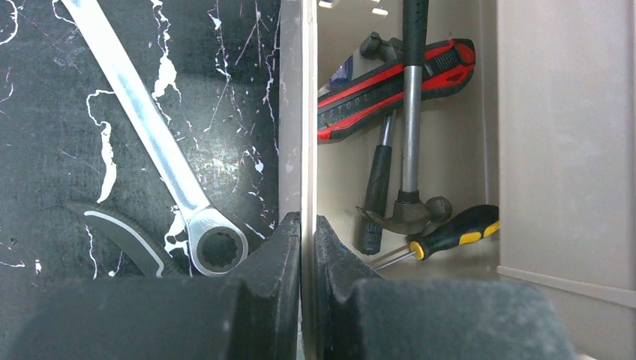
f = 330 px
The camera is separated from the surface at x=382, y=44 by 230 millimeters.
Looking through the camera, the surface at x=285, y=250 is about 97 millimeters away.
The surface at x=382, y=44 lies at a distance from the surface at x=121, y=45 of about 173 millimeters.
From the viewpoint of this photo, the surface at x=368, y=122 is 232 millimeters away.
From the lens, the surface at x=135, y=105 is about 199 millimeters away.
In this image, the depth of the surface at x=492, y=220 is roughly 238 millimeters.
